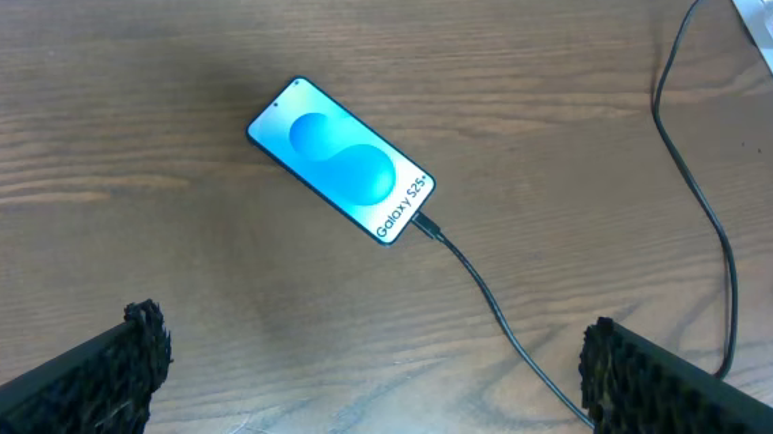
Estimate the left/right move needed to align the gripper with the phone.
A: 0.9 inches left B: 0.9 inches right
=> A: 0.9 inches left
How far must the end effector move forward until its tips are level with the phone?
A: 5.3 inches B: 10.9 inches
=> B: 10.9 inches
